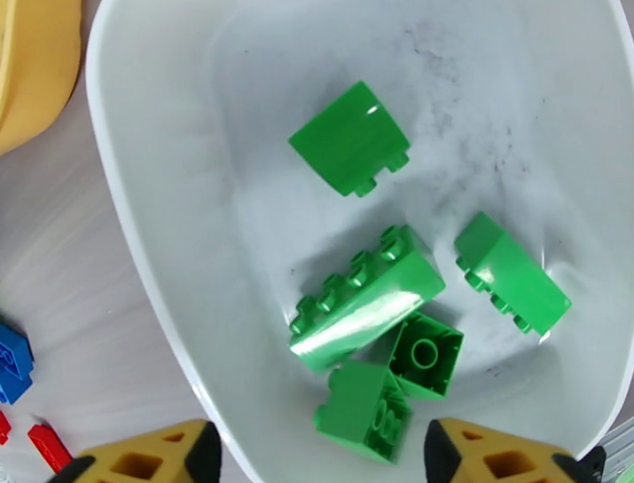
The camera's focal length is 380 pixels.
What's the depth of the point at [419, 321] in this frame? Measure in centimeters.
15 centimeters.
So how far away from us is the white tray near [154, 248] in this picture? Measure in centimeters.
11 centimeters.
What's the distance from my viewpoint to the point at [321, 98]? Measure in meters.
0.14 meters.
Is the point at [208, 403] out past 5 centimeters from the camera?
Yes.
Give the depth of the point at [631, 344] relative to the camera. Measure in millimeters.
91 millimeters.
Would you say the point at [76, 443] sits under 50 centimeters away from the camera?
Yes.
